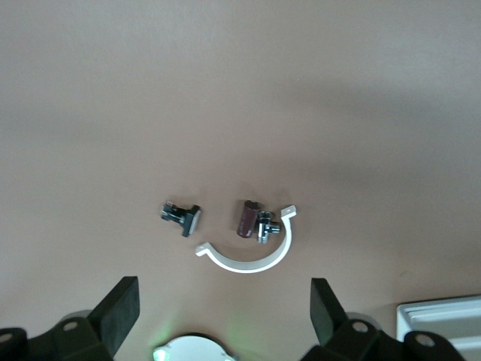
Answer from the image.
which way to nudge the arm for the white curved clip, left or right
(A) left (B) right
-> B
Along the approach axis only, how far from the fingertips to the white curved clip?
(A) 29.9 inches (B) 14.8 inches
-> B
